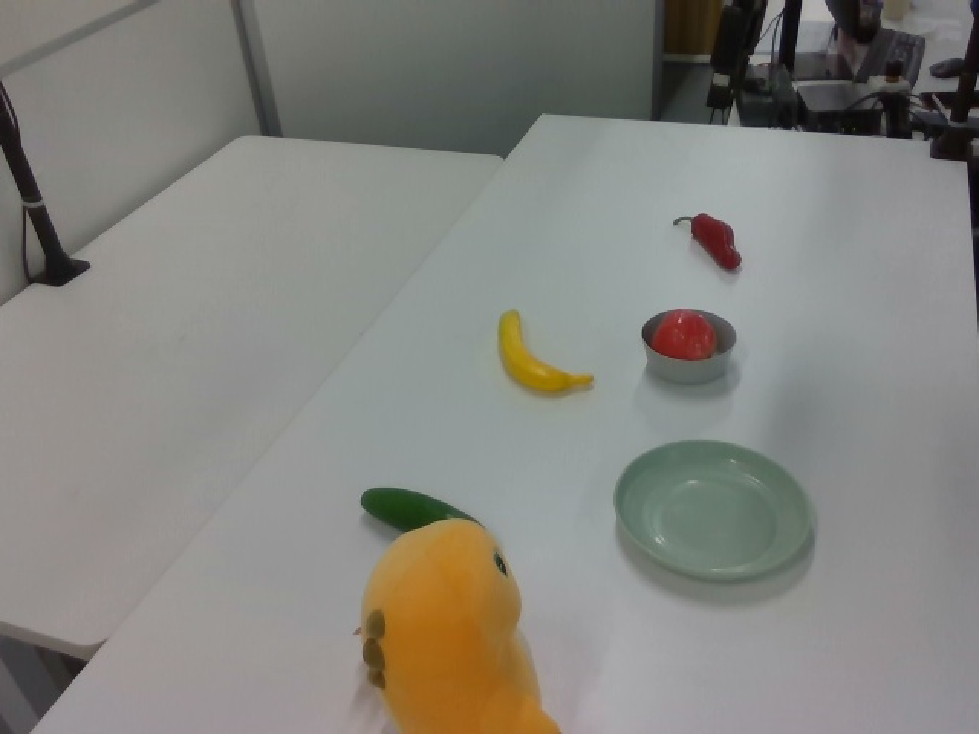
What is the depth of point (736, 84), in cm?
106.8
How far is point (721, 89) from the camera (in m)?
0.980
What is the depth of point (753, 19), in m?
0.971
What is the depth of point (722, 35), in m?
0.942
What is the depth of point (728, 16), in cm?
93.4
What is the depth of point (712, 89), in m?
0.984
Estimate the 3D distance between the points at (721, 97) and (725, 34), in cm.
6.7
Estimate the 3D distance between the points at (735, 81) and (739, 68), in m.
0.016
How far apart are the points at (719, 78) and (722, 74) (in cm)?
0.6
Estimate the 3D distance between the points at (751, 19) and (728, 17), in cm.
5.2
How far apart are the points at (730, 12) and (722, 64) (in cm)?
5.0
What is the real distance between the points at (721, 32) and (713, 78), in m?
0.055
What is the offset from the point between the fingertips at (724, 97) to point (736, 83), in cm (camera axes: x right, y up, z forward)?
2.1, 2.4, 3.0
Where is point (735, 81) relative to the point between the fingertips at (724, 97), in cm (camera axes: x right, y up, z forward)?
2.0, 2.6, 3.0
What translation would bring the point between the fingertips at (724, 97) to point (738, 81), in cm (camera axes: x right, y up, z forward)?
2.3, 2.6, 2.8
